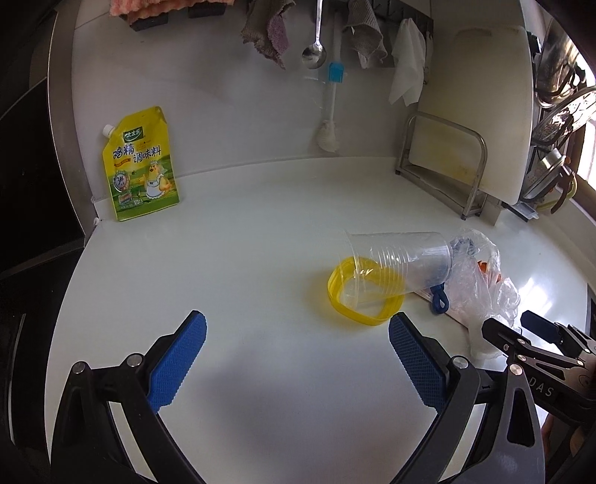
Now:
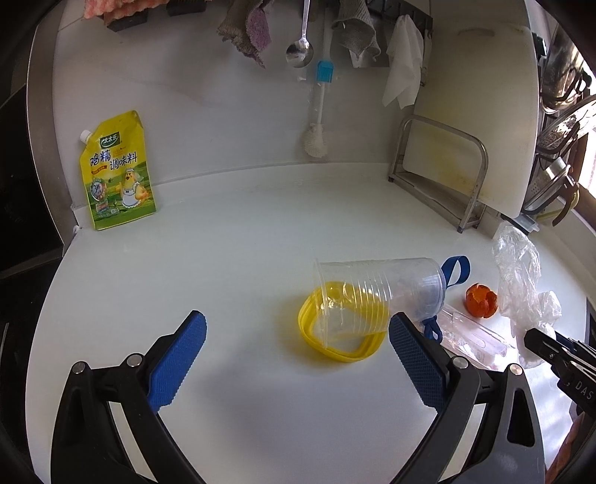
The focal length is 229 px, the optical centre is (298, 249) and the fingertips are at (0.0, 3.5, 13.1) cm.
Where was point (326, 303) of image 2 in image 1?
[356, 267]
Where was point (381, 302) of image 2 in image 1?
[400, 267]
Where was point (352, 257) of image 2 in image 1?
[374, 231]
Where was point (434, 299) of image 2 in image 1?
[443, 266]
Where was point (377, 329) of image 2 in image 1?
[397, 292]
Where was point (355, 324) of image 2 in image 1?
[380, 288]
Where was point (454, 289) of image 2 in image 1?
[460, 268]
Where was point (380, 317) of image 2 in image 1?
[399, 282]
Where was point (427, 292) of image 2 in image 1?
[437, 262]
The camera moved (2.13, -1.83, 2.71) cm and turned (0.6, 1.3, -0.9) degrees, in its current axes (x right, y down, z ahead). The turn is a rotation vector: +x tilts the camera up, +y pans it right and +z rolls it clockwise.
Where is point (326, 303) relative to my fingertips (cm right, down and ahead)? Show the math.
Match in image 1: (356, 267)
Lens distortion: small
Without the rotation = (356, 267) rotated by (-0.6, -1.3, 0.9) degrees = (350, 270)
Parallax in y = 270 - 303 = -33 px
Pixels from centre = 270 - 249 = 21 px
Depth = (focal length × move down - pixels from centre × move ahead) / parallax = (229 × (-1.83) - 21 × 2.71) / (-33) = (-419.07 - 56.91) / (-33) = -475.98 / (-33) = 14.4 cm
Right of the camera = (x - centre x) × depth / focal length = (326 - 298) × 14.4 / 229 = 1.8 cm
Down from the camera = (y - centre y) × depth / focal length = (303 - 249) × 14.4 / 229 = 3.4 cm
Offset = (right, down, depth) - fingertips = (1.8, 3.4, 14.4) - (0.0, 3.5, 13.1) = (1.8, -0.1, 1.3) cm
If I closed now, would that point be between the fingertips? maybe
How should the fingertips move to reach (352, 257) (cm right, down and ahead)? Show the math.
Match in image 1: (374, 231)
Lens distortion: too large to triangulate
Estimated depth ≈ 26.5 cm
Right of the camera ≈ 6.4 cm
Down from the camera ≈ 1.0 cm
Offset = (right, down, depth) - fingertips = (6.4, 1.0, 26.5) - (0.0, 3.5, 13.1) = (6.4, -2.5, 13.4) cm
If I closed now, would that point be between the fingertips? no
